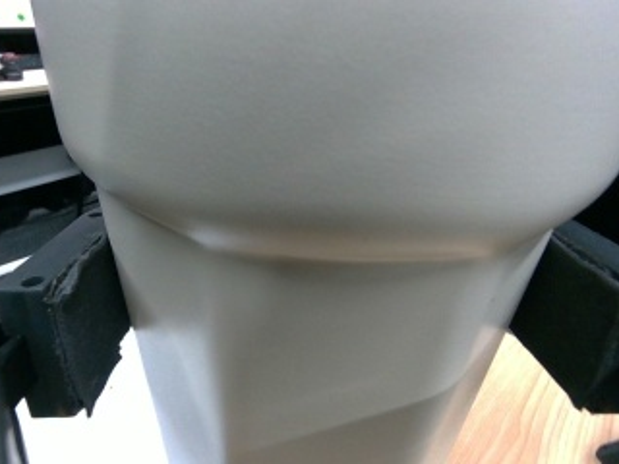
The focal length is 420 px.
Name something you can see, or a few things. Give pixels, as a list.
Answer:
- cup (343, 240)

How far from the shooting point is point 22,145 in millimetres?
1703

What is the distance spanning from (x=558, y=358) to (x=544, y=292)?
0.50 inches

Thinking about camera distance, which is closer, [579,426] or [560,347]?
[560,347]

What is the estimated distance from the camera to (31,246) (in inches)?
68.67

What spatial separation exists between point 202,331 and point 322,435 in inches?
1.20

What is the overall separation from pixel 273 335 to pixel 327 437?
1.09 inches

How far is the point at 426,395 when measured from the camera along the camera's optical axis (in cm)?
7.4

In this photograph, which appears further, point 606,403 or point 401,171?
point 606,403

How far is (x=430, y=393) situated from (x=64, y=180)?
216.5 cm

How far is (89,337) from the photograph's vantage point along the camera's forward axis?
0.07 m

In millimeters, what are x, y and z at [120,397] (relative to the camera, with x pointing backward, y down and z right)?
(-427, 173, -197)

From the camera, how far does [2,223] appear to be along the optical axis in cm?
182.9

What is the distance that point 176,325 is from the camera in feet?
0.23

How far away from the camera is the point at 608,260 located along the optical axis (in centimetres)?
7.8

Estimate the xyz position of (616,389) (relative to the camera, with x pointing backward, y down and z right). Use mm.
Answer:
(-77, 28, 54)

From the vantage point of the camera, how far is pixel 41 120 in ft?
5.68

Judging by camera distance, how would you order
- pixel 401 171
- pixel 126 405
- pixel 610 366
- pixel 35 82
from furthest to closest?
1. pixel 35 82
2. pixel 126 405
3. pixel 610 366
4. pixel 401 171
